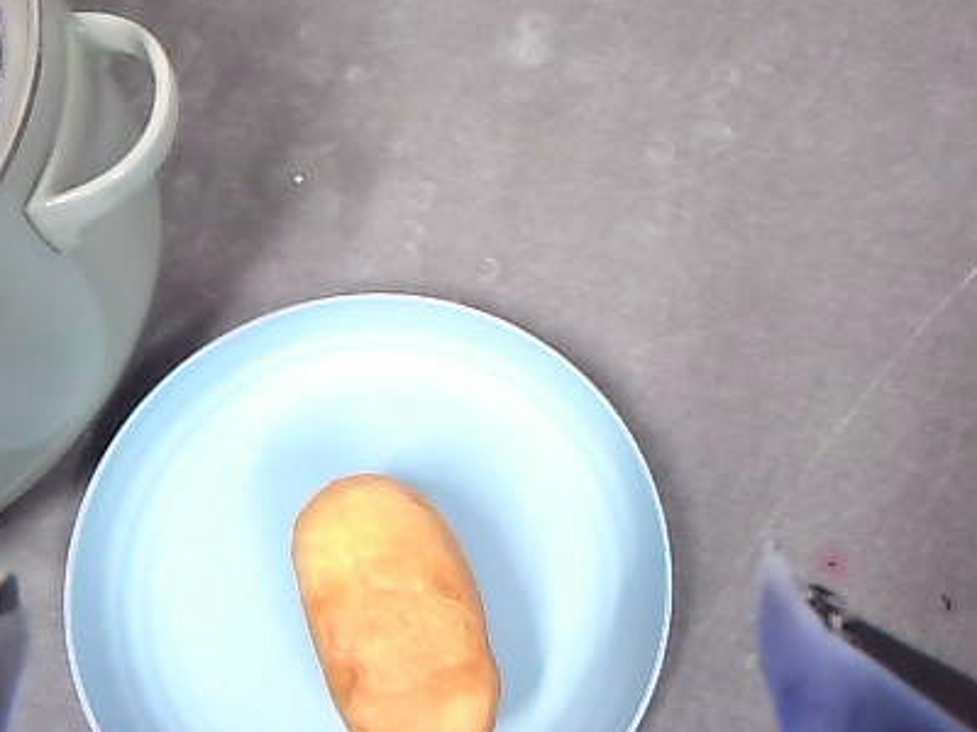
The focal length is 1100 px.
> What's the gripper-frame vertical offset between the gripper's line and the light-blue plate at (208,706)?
Nudge it 158 mm down.
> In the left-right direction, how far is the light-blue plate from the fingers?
62 mm to the left or so.
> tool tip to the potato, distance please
Estimated at 192 mm.
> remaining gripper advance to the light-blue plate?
About 189 mm, forward only.
